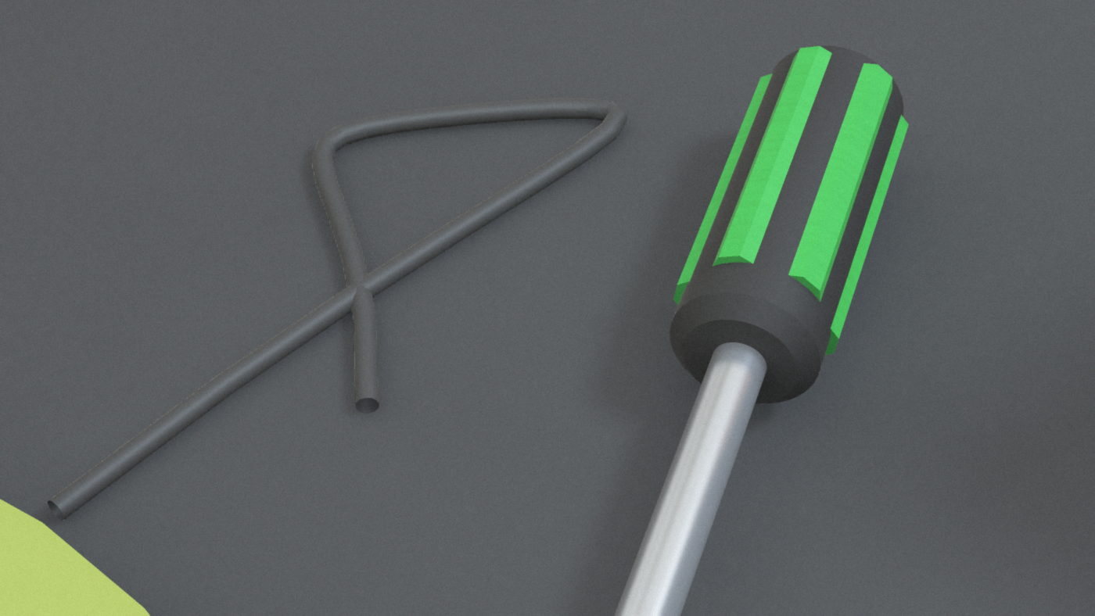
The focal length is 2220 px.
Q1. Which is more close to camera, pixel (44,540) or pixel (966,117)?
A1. Pixel (44,540)

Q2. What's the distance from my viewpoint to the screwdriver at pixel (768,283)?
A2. Around 34.7cm

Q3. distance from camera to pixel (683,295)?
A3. Around 35.6cm

